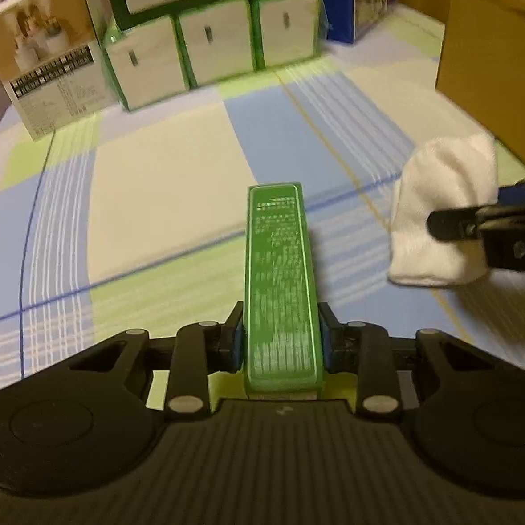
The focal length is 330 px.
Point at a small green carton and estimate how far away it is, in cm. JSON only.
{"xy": [281, 320], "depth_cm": 12.3}
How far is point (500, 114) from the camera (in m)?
0.261
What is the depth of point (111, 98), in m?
0.343
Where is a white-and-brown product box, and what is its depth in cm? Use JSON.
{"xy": [41, 35], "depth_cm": 24.2}
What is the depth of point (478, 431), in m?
0.046
